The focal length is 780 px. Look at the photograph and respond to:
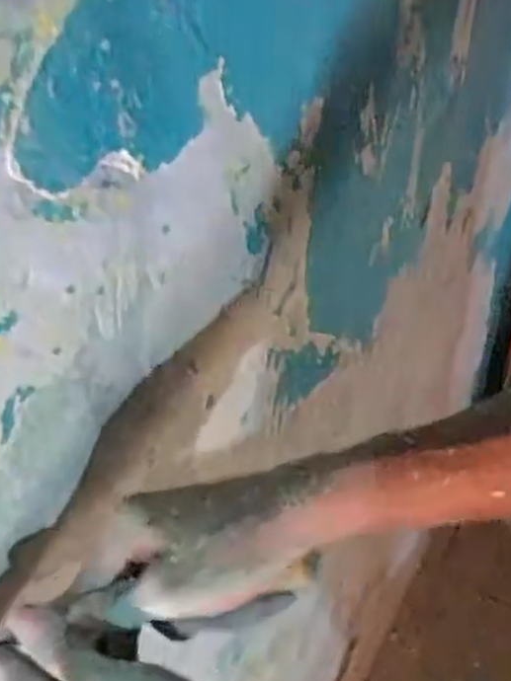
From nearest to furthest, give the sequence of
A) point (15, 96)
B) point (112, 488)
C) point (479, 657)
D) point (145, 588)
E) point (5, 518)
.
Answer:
1. point (15, 96)
2. point (145, 588)
3. point (5, 518)
4. point (112, 488)
5. point (479, 657)

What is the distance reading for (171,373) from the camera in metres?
0.492

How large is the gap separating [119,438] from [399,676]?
1686mm

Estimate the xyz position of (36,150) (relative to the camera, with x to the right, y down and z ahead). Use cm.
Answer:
(-8.2, -7.3, 32.7)

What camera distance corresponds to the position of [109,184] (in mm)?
378

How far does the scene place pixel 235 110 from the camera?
44.4 centimetres

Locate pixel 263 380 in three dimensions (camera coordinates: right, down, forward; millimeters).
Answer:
(10, 33, 622)

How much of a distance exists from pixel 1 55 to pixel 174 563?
0.700 feet

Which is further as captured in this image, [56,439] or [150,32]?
[56,439]

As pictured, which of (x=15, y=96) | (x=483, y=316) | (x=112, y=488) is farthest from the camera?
(x=483, y=316)

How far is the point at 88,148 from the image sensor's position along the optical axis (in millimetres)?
351

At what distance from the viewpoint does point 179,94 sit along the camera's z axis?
0.397 m

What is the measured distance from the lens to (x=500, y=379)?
66.83 inches

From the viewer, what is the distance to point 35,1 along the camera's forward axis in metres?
0.302

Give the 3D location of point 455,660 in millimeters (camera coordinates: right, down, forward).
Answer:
(511, 822, 1905)

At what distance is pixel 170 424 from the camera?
517mm

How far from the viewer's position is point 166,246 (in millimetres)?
439

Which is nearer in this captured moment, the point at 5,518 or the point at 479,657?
the point at 5,518

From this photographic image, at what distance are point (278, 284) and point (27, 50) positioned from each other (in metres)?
0.311

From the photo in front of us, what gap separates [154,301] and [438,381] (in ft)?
4.378

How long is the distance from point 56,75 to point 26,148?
0.099 feet

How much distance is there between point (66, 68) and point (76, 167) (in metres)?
0.041
